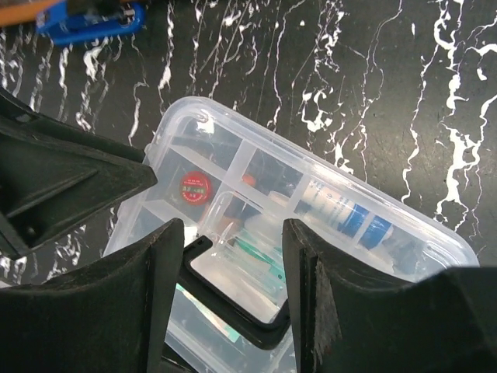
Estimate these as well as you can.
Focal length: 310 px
fingertips to the lid at 234,179, forward component along the gripper's axis only? Report lengths in centimetres. No need to be exact. Answer in JSON.
Answer:
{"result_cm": 4}
